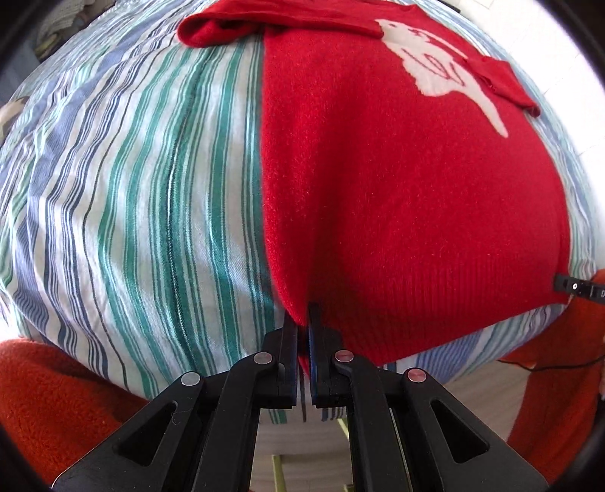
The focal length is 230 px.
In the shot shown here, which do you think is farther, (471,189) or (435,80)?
(435,80)

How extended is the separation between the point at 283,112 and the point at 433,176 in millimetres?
89

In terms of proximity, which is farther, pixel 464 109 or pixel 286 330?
pixel 464 109

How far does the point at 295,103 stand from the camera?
4.45 inches

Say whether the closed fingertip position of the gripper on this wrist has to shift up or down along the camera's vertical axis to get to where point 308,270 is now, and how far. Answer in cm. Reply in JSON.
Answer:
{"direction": "up", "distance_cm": 2.6}

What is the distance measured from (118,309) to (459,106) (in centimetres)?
26.3

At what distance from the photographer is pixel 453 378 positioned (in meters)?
0.116

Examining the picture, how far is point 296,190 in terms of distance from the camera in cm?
10.2

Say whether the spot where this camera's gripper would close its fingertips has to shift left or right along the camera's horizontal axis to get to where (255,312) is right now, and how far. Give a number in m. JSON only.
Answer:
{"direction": "left", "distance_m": 0.020}

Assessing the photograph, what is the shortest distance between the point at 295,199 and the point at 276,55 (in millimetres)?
128

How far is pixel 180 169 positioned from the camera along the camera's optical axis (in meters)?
0.106

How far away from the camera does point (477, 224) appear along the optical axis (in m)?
0.103

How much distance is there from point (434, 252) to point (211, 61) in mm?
213

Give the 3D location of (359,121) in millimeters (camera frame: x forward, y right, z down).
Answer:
(111, 33, -71)

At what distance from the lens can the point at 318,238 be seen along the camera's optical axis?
4.03 inches

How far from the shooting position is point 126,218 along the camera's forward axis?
3.90 inches

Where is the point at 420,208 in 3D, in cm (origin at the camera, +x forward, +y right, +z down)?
(10.4, 6.0, -2.1)

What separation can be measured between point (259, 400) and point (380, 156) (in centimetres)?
11.9

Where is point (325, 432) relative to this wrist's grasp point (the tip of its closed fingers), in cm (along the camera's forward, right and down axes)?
(35.0, 7.0, 44.0)

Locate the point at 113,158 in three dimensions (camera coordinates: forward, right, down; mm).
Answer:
(106, -120, -60)

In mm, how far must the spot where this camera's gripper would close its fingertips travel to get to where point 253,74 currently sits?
165

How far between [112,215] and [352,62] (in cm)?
18.6

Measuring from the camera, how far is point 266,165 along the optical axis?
106 millimetres

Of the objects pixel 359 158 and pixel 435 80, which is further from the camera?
pixel 435 80

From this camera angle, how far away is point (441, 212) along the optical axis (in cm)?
10.4
